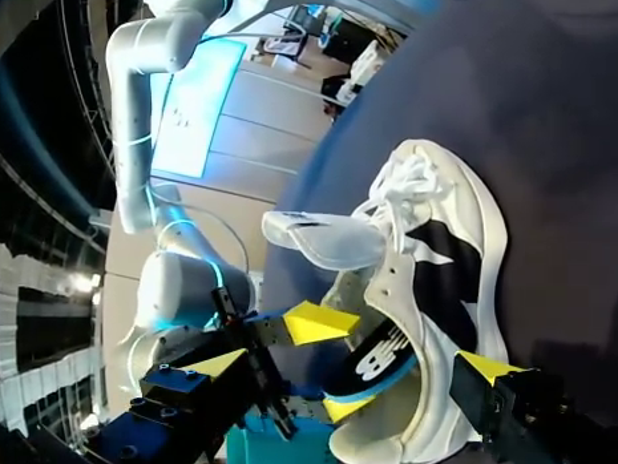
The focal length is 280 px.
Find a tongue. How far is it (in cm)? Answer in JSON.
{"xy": [322, 237], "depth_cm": 14.8}
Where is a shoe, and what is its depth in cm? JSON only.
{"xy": [441, 258], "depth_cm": 17.6}
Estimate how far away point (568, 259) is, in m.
0.151
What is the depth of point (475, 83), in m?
0.250
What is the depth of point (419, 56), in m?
0.357
